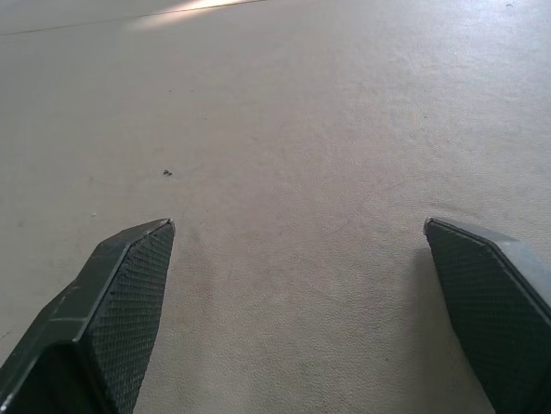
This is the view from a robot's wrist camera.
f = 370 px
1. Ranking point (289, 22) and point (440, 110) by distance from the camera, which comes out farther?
point (289, 22)
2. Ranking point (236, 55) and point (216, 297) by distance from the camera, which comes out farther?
point (236, 55)
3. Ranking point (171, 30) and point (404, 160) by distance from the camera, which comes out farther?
point (171, 30)
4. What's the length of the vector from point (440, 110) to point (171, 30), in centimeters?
16.0 cm
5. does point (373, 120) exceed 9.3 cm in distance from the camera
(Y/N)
Y
